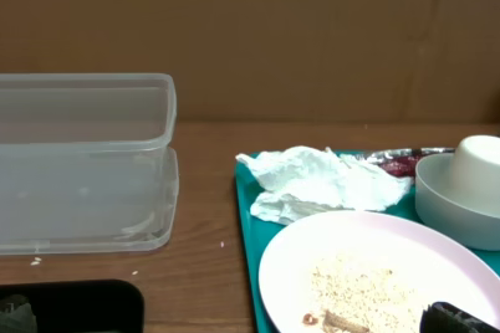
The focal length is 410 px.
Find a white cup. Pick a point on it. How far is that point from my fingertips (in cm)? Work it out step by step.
Where the fingertips would meet: pixel (226, 318), depth ≈ 9.5 cm
White cup: pixel (490, 163), depth ≈ 34.3 cm
Forward = object depth - fingertip depth = 34.3 - 9.5 = 24.8 cm
Right of the fingertips ≈ 22.3 cm
Down from the fingertips ≈ -4.4 cm
Total distance = √(forward² + right² + down²) = √(24.8² + 22.3² + (-4.4)²) = 33.6 cm
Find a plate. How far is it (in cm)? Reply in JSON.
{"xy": [437, 265], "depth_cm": 33.4}
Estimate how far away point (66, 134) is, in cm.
49.1
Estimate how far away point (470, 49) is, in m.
0.588
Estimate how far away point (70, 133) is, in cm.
49.1
